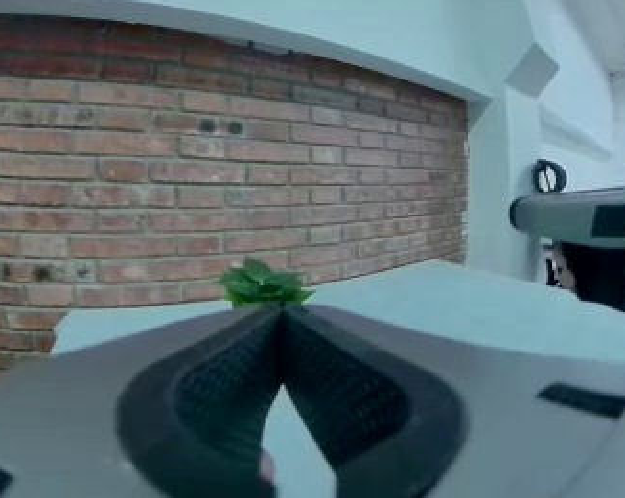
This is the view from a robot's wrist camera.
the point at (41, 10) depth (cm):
29.9
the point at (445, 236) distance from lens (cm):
117.5
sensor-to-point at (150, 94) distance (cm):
52.3
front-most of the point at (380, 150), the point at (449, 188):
point at (380, 150)
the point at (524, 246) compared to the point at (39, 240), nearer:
point at (39, 240)
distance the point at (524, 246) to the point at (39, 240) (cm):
170.9
